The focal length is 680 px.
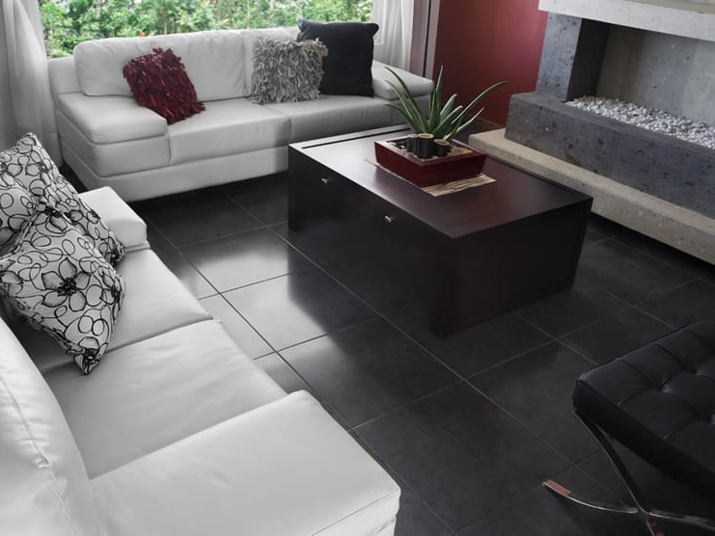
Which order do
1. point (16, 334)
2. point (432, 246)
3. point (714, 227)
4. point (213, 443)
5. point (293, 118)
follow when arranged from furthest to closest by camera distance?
point (293, 118)
point (714, 227)
point (432, 246)
point (16, 334)
point (213, 443)

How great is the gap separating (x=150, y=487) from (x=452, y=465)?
1.13 metres

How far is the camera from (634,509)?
1.98 metres

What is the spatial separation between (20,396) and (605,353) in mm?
2271

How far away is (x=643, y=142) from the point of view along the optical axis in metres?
3.76

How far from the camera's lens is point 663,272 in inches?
135

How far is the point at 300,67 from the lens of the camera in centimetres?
430

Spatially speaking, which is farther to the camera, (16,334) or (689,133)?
(689,133)

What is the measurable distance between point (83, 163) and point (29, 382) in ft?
9.30

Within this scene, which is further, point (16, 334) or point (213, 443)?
point (16, 334)

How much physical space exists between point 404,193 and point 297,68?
170cm

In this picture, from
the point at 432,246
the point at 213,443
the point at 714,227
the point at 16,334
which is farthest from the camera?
the point at 714,227

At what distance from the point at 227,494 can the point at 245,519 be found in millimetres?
67

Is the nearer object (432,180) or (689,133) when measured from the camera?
(432,180)

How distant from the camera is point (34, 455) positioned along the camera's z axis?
104cm

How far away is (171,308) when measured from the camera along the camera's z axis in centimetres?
213

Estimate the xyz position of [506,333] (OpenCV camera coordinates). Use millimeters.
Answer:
(623, 273, 2855)

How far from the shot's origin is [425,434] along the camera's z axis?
229cm

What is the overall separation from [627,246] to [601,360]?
1.16m

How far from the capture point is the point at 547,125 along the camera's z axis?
14.1 ft

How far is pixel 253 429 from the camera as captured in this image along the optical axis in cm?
147

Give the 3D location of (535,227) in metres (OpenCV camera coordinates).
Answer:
(0.74, -0.17, 2.86)

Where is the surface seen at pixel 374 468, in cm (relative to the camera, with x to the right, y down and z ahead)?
(4, 43, 144)
